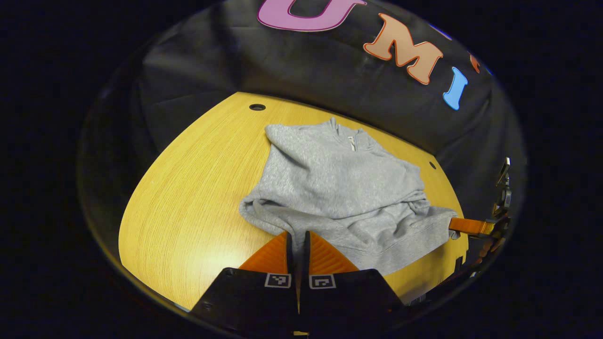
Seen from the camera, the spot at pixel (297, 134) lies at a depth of 28.7cm.
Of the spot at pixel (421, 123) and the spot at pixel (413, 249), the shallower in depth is the spot at pixel (413, 249).
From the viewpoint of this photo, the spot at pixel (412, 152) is 51.9cm away.
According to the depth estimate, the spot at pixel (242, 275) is 6.1cm from the camera.
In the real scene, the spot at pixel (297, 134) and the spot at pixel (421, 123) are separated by 52.8cm, point to point.
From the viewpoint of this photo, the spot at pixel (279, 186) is 23.3cm away.
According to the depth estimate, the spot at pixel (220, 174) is 23.7cm from the camera.
